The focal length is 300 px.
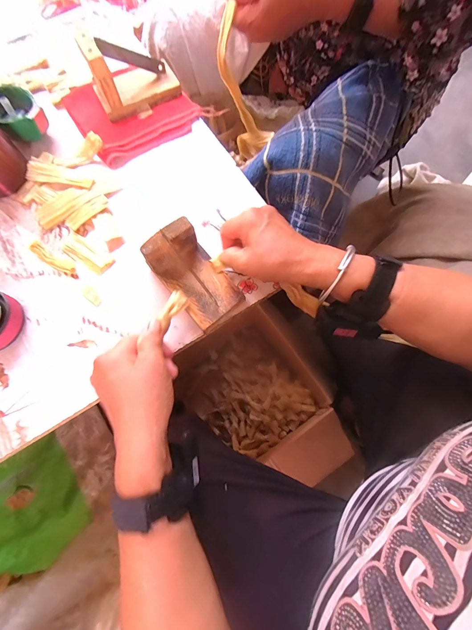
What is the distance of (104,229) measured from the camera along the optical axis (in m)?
0.38

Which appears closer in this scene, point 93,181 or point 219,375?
point 93,181

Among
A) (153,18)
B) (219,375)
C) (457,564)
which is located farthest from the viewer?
(219,375)

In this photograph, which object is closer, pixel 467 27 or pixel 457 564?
pixel 457 564

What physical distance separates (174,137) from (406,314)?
377 millimetres

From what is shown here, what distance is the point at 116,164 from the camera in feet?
1.34

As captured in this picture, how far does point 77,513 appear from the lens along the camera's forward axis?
564 mm

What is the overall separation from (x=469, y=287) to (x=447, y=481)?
0.17m

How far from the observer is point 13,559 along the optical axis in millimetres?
492

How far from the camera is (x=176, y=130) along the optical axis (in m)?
0.42

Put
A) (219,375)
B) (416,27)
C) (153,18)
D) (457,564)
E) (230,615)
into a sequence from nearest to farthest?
(457,564), (230,615), (416,27), (153,18), (219,375)

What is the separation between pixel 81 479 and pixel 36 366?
14.22 inches

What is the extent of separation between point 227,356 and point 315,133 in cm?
50.7

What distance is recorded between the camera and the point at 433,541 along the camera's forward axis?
0.19 m

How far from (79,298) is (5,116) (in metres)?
0.28

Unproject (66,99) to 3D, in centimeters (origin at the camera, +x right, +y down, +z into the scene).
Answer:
(-24.2, -30.8, 43.4)

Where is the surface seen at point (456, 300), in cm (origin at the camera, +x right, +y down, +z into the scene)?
(19.5, -1.2, 26.8)

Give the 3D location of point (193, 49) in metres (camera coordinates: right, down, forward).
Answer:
(-0.080, -0.500, 0.572)

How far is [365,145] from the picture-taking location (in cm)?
47.1

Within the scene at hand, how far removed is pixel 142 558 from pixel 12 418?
21.1cm

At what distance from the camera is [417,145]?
951 millimetres

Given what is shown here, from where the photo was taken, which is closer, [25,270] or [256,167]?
[25,270]

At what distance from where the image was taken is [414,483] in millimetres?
230
